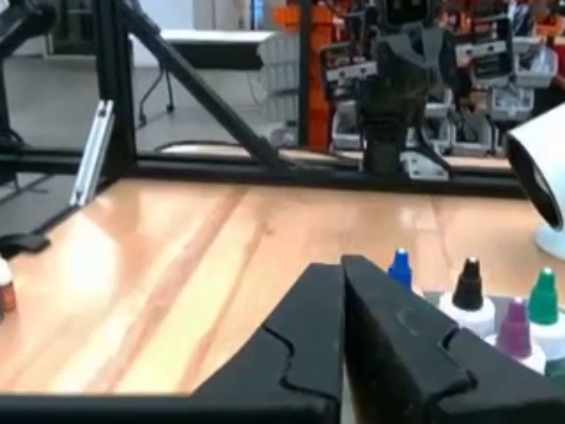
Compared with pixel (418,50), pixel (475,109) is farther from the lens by 65 inches.
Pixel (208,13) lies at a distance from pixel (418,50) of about 177 inches.
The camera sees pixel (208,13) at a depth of 185 inches.
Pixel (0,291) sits 18 inches from the camera.
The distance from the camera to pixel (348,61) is 22 inches.
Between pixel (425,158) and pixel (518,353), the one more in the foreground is pixel (518,353).
